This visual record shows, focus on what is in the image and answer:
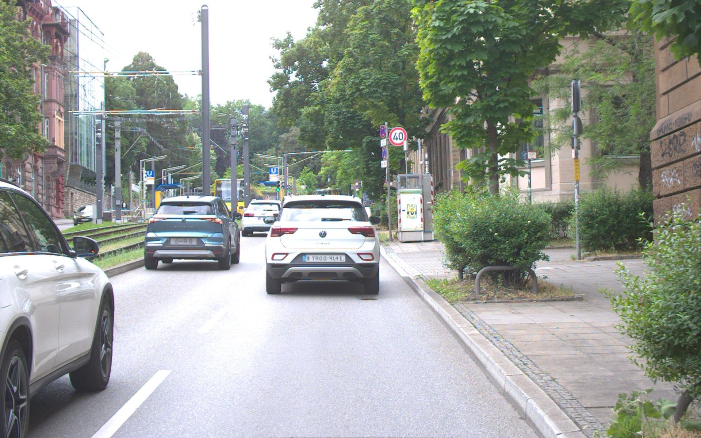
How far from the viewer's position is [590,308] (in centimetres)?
1473

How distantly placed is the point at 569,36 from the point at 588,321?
554 cm

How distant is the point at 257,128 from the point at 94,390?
66.1m

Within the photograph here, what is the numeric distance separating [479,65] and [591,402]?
8834 mm

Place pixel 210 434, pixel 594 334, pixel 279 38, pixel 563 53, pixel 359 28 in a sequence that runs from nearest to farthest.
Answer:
pixel 210 434 → pixel 594 334 → pixel 563 53 → pixel 359 28 → pixel 279 38

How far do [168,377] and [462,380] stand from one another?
97.2 inches

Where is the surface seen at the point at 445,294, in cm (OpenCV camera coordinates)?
(137, 112, 1755)

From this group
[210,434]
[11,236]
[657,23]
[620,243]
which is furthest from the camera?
[620,243]

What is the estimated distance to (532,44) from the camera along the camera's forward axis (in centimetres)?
1666

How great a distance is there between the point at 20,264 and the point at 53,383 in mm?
1029

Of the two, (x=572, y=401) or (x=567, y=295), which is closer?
(x=572, y=401)

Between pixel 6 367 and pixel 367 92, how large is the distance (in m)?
33.9

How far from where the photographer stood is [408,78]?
39.9 meters

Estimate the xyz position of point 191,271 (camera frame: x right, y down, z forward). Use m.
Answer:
(-3.19, 1.14, 25.42)

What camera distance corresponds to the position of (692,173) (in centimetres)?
1764

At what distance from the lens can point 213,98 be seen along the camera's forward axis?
50.8m

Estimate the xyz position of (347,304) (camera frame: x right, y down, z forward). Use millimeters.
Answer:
(-11, 1269, 17699)

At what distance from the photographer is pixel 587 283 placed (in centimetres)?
1868

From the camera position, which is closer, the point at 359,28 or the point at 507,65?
the point at 507,65

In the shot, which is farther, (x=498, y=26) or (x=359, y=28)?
(x=359, y=28)

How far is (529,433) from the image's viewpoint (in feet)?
26.5

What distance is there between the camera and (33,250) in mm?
7946

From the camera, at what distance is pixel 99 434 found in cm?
804
